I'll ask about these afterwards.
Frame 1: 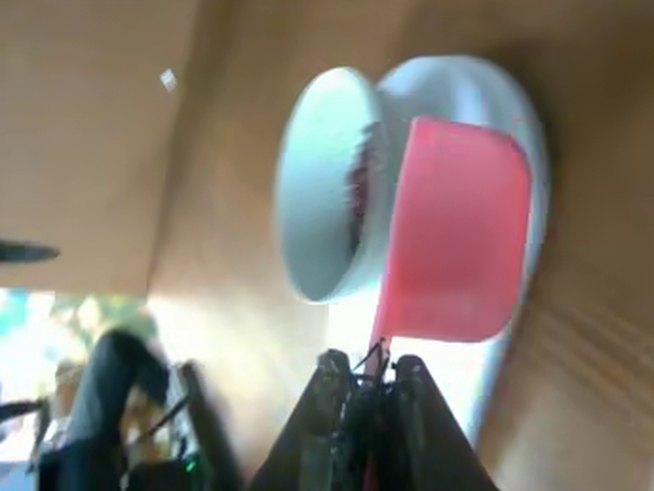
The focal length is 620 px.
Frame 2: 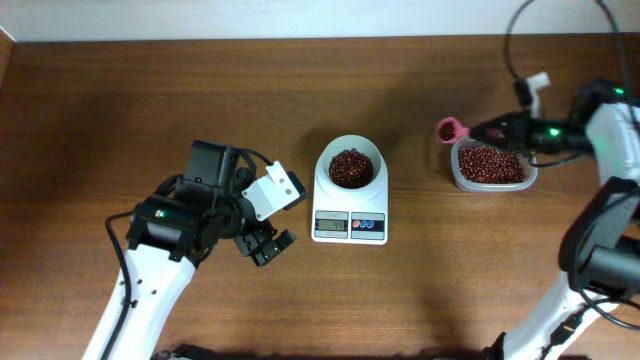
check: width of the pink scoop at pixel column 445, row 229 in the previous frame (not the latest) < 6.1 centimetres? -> Yes.
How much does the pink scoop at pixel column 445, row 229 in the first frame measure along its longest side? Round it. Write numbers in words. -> Four centimetres.
